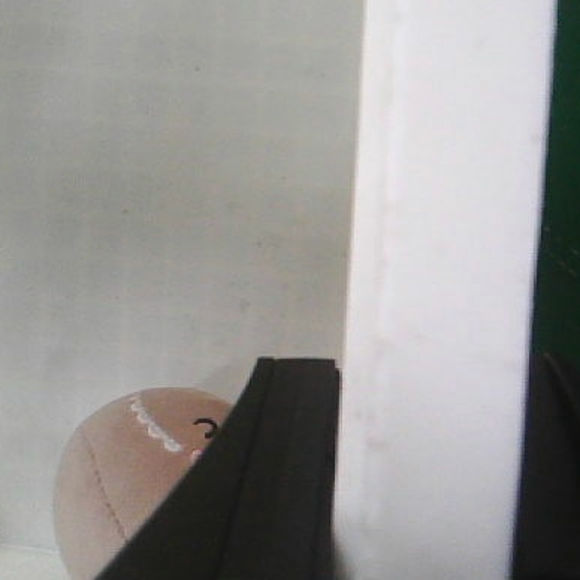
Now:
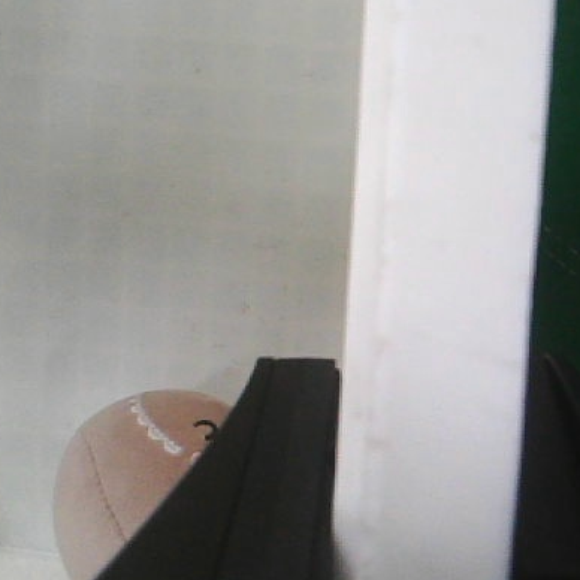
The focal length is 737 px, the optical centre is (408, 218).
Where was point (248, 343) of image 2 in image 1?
[248, 342]
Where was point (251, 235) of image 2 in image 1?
[253, 236]
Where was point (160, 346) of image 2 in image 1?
[162, 346]
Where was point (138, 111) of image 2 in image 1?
[140, 113]
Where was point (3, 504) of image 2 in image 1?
[6, 504]
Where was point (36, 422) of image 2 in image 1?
[39, 422]
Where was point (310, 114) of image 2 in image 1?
[311, 115]
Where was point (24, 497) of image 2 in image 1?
[27, 497]
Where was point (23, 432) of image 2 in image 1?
[26, 433]
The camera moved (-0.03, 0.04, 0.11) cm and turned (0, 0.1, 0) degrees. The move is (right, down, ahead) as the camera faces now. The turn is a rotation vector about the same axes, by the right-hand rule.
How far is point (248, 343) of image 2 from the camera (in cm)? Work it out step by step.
Same point in image 1: (248, 342)
Lens distortion: small
With the camera's turn undone = (248, 342) rotated by (0, -0.1, 0) degrees = (247, 342)
Shift in x = 247 - 248 = -1 px, too small to triangulate
Estimated depth ≈ 30.6 cm
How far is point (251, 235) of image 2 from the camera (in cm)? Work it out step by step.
Same point in image 1: (253, 236)
Lens distortion: small
With the camera's turn undone = (253, 236) rotated by (0, -0.1, 0) degrees = (252, 236)
Shift in x = 252 - 251 = 1 px, too small to triangulate
Estimated depth ≈ 30.4 cm
